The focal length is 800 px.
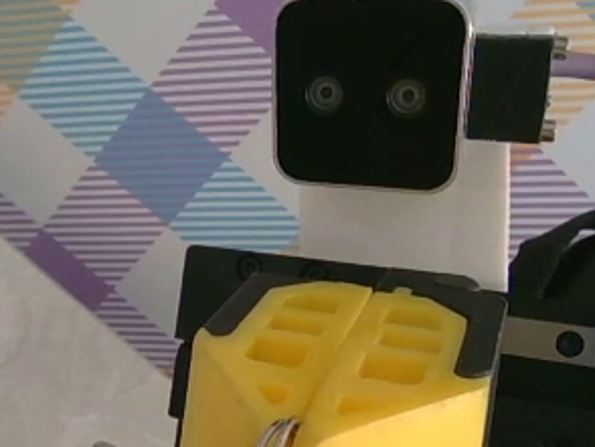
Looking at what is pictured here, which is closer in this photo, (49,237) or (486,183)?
(486,183)

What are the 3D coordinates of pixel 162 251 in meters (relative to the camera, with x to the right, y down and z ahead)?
(-0.124, 0.026, 0.723)

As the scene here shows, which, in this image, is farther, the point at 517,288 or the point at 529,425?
the point at 517,288

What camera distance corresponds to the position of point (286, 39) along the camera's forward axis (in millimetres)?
180

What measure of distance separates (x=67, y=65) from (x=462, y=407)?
0.620 m

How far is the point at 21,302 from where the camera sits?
61.8cm

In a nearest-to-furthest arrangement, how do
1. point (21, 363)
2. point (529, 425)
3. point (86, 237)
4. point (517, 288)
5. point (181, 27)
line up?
point (529, 425) < point (517, 288) < point (21, 363) < point (181, 27) < point (86, 237)

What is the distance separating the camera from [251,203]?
0.692 m

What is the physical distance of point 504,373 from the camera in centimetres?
18.3

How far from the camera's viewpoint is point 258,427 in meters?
0.112

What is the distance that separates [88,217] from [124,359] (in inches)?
5.70

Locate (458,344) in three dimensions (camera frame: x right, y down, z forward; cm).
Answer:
(2.7, 2.1, 13.8)

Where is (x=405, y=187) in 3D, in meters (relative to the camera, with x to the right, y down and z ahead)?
(0.024, -0.008, 0.183)

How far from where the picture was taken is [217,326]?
0.142m

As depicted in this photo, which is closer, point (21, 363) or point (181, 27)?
point (21, 363)

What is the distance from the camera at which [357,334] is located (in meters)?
0.140

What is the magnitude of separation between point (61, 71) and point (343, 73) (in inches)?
21.74

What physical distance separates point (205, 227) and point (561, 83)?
311 millimetres

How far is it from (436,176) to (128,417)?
1.600 ft

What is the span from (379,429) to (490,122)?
92 millimetres

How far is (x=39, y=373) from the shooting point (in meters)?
0.577

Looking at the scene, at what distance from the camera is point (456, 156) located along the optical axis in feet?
0.585

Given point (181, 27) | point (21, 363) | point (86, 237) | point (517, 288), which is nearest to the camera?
point (517, 288)
